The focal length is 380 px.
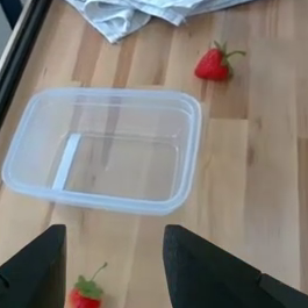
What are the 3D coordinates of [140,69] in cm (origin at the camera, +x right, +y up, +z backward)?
(-1.9, 10.0, -45.5)

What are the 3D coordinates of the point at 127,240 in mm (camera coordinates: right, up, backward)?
(-25, -79, -341)

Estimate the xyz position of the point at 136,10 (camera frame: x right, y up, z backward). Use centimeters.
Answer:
(-2.5, 18.4, -49.6)

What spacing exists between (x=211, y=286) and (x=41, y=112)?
393 mm

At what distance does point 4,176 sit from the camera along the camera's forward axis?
38.8 centimetres

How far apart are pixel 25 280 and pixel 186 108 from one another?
362mm

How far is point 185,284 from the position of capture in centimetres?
9.0

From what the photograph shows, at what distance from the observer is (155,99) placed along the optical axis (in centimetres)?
42.7

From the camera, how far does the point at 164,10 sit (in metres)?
0.477

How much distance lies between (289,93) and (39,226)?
11.23 inches

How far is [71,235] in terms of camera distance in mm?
347

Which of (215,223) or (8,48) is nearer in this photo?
(215,223)

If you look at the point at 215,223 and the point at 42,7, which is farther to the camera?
the point at 42,7

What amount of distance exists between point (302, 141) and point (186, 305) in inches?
12.74

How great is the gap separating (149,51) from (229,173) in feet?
0.622

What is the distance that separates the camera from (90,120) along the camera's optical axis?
1.380ft

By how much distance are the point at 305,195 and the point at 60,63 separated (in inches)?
12.45

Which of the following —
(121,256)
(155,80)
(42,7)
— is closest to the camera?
(121,256)

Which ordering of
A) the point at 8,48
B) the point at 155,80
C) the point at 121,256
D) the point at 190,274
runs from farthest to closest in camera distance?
1. the point at 8,48
2. the point at 155,80
3. the point at 121,256
4. the point at 190,274

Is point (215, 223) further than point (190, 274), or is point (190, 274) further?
point (215, 223)

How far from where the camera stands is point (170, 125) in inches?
16.03

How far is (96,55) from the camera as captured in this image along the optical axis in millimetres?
476

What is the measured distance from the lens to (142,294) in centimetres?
31.4
